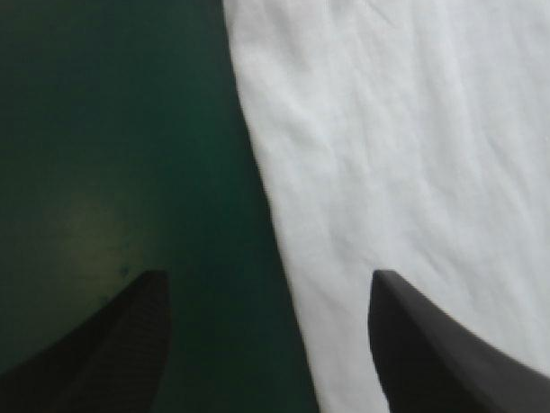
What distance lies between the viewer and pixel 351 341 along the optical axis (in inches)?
6.63

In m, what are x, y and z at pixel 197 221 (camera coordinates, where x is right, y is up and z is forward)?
(-0.030, -0.006, 0.170)

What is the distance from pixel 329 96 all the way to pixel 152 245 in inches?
3.44

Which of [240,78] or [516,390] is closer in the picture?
[516,390]

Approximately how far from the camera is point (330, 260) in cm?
16.8

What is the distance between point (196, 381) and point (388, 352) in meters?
0.102

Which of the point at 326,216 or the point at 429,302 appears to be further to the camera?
the point at 326,216

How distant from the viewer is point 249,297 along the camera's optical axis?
0.176 m

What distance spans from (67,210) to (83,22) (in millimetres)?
70

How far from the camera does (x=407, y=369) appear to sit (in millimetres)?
95

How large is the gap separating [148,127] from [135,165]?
15 millimetres

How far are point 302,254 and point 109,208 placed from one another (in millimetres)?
75

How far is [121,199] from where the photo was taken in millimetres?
169

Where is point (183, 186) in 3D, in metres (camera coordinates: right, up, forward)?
(-0.035, 0.008, 0.168)

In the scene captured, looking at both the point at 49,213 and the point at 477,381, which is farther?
the point at 49,213

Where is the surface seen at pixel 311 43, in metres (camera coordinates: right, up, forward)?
(0.013, 0.059, 0.159)

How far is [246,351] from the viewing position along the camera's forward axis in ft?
0.590

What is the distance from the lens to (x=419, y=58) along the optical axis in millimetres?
160

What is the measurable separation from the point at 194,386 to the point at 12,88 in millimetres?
134

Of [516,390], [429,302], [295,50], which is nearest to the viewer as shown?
[516,390]

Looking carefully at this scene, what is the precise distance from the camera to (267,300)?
177mm

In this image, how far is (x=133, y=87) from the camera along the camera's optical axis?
0.534ft

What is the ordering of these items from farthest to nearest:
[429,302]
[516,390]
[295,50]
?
[295,50]
[429,302]
[516,390]
